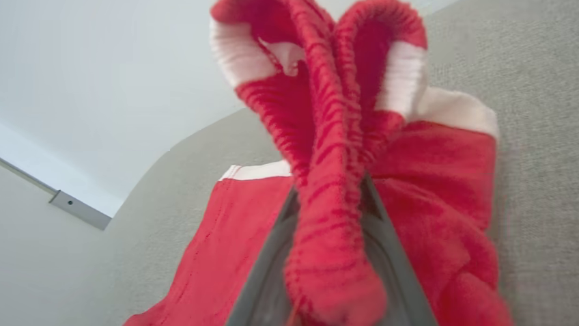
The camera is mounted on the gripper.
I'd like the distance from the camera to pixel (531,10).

It's roughly 20.9 cm from the lens.

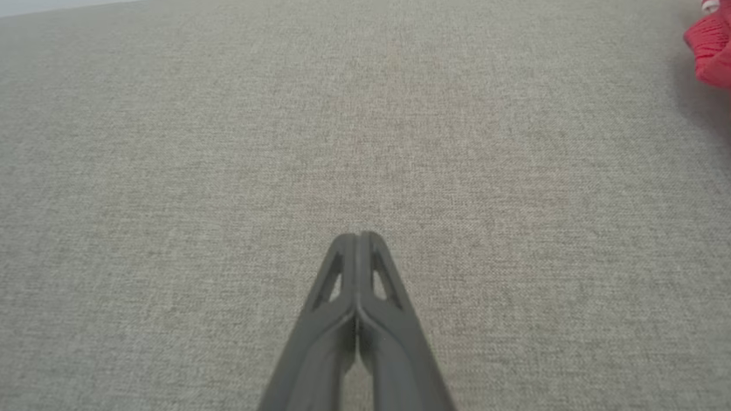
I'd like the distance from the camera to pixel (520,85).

It's roughly 22.0 cm from the lens.

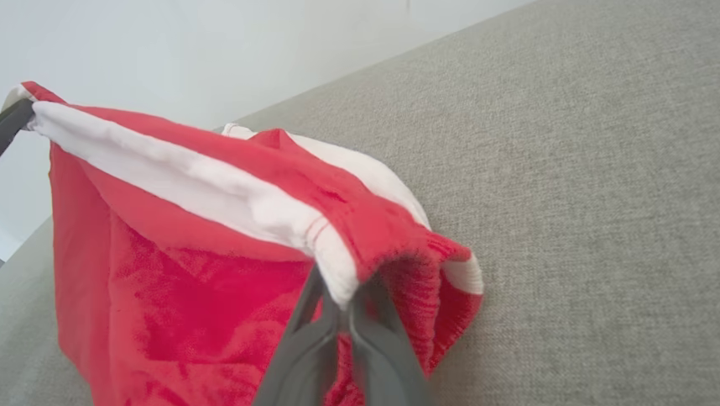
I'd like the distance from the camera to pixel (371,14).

It's roughly 53.1 cm from the lens.

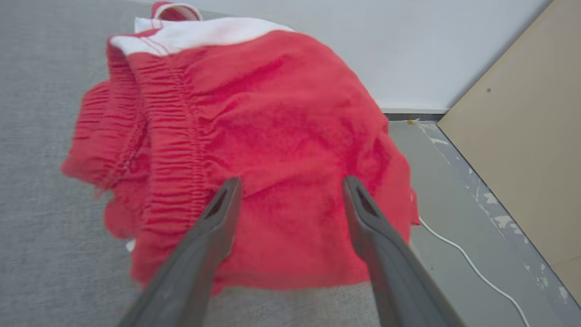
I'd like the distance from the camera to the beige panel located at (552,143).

It's roughly 65.5 cm from the lens.

